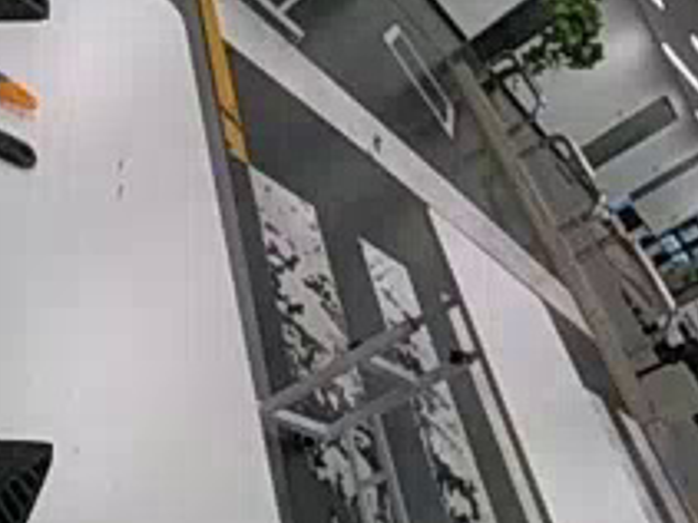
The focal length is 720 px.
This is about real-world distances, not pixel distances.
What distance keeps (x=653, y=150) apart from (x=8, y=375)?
8.551 meters

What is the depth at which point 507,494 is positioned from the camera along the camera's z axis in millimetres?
3040

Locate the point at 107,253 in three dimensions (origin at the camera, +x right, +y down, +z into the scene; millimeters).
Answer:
(-202, -7, 590)

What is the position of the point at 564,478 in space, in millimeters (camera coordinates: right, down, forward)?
(368, 372, 1272)

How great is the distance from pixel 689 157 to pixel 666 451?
346.5 cm

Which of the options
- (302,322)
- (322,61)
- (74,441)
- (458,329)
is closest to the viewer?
(74,441)

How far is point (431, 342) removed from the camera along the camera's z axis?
3.252 m

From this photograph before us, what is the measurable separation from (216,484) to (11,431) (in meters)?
0.175

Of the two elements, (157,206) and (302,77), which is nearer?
(157,206)

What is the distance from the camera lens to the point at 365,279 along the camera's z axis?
298.8 cm

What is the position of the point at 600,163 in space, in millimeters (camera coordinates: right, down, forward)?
(2841, -1116, 8238)

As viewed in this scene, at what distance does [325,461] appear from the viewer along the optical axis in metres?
2.085

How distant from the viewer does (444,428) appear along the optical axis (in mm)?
2863

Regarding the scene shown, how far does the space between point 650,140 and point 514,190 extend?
208.3 cm

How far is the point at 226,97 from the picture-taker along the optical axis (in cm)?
281.6

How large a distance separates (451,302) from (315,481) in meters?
0.714

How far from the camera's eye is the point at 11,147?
546 mm

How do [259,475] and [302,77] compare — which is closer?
[259,475]

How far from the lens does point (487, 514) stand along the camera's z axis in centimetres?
276.8

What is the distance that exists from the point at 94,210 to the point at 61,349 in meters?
0.152

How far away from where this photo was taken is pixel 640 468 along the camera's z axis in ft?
17.329

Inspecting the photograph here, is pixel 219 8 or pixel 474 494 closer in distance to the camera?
pixel 474 494

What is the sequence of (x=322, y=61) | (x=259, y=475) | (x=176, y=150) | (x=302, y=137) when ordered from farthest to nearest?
(x=322, y=61)
(x=302, y=137)
(x=176, y=150)
(x=259, y=475)
